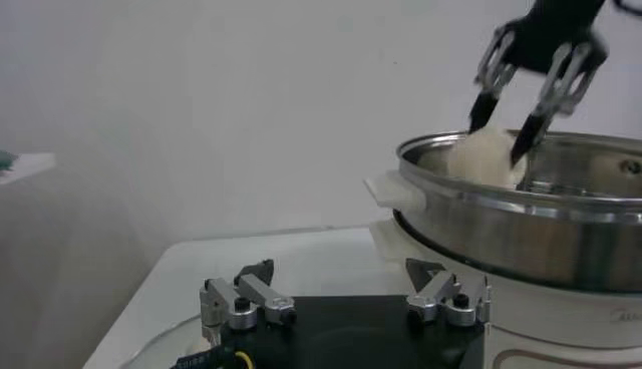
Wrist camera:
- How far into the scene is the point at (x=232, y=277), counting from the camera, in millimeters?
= 553
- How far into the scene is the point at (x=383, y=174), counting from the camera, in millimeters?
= 359
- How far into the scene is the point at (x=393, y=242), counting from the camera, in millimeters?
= 335
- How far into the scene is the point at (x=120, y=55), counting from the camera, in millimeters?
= 571
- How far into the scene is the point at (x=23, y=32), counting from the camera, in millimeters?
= 548
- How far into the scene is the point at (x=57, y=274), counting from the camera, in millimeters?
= 681
